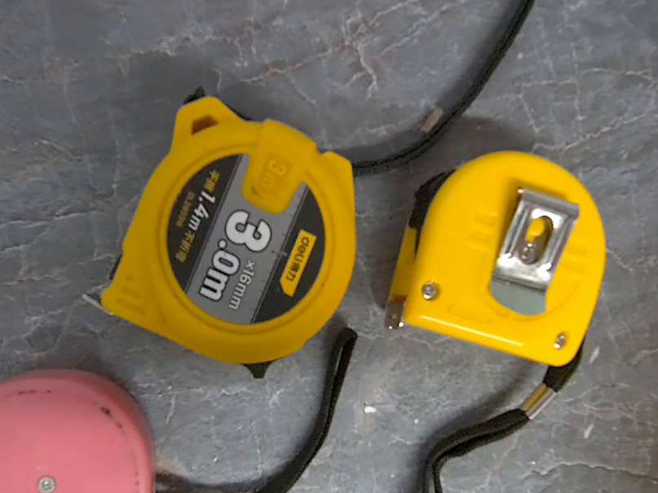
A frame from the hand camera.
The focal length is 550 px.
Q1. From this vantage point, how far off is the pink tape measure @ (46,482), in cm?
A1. 13.3

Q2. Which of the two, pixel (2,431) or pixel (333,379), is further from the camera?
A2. pixel (333,379)

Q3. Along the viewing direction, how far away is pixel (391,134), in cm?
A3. 18.4

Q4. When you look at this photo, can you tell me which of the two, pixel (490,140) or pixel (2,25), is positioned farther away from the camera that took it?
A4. pixel (490,140)

